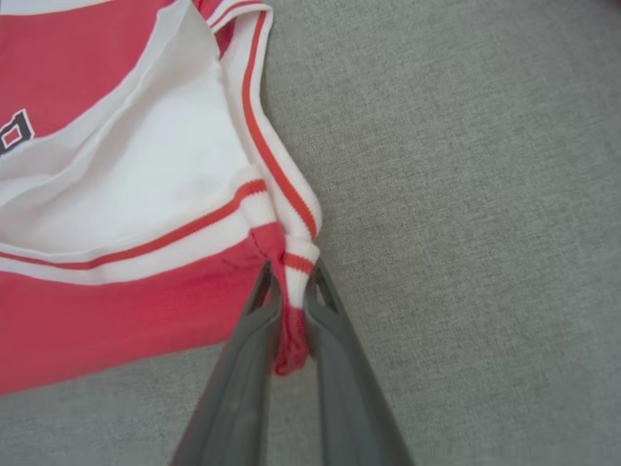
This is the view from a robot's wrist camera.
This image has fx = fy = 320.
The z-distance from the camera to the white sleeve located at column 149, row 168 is 6.2 in.
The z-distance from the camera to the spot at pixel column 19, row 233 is 6.4 in.
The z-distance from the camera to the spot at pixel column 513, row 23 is 5.8 in.
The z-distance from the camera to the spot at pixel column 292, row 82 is 6.2 in.
